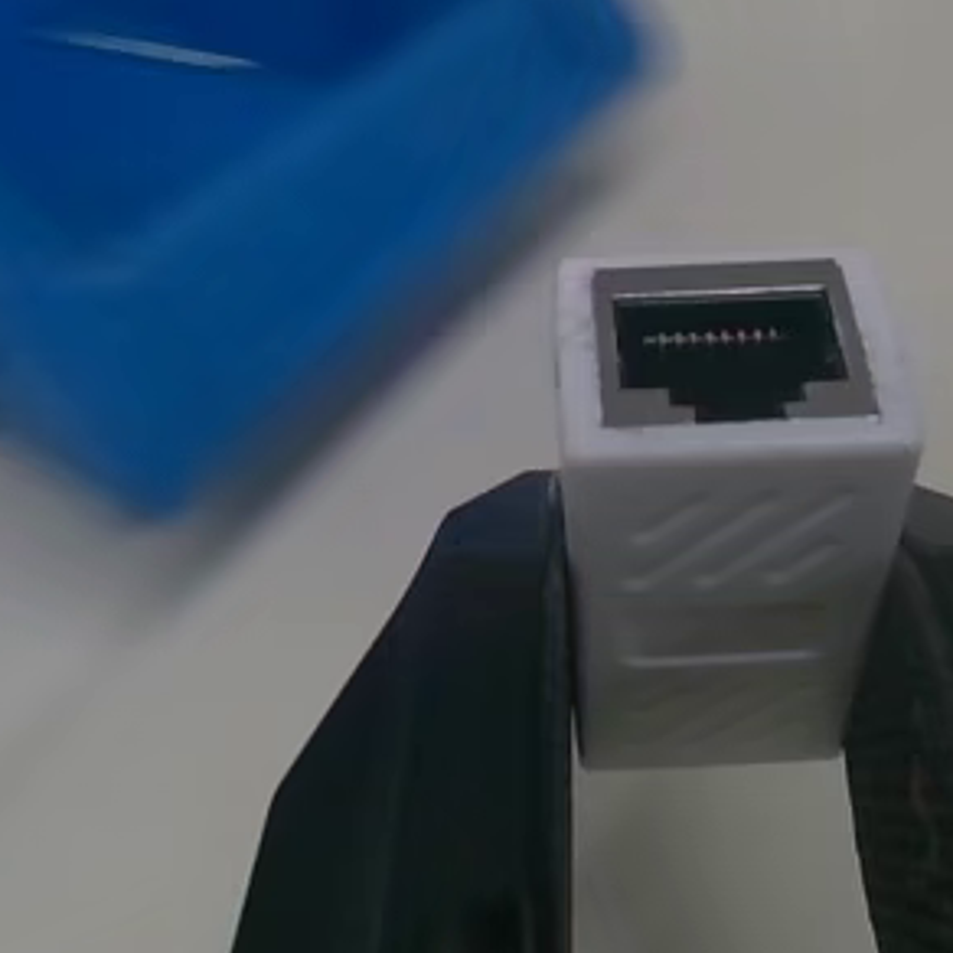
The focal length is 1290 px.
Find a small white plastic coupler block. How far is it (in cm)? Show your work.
Position in the image: (729, 520)
Endpoints: (567, 515), (909, 505)
Apparent size = √((909 − 567)² + (515 − 505)²) = 342 px
True size ≈ 2.0 cm
Distance from the camera = focal length × true size / apparent size = 1290 × 2.0 / 342 = 7.5 cm
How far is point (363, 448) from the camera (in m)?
0.187
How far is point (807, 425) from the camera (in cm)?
7.5
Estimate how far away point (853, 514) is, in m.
0.077
